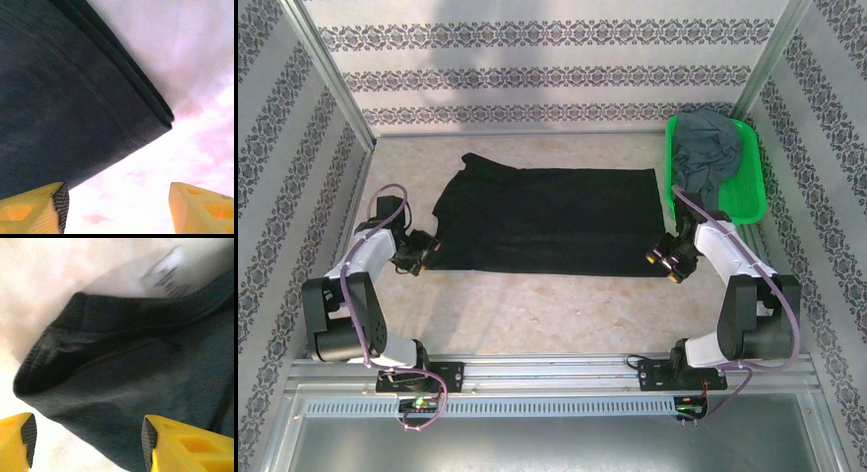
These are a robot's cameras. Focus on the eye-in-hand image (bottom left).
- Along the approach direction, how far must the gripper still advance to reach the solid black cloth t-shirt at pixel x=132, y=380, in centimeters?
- 2.7cm
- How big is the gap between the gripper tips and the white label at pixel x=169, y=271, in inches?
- 4.0in
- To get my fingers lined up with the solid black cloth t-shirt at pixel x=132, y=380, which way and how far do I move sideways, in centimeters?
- right: 2.5cm
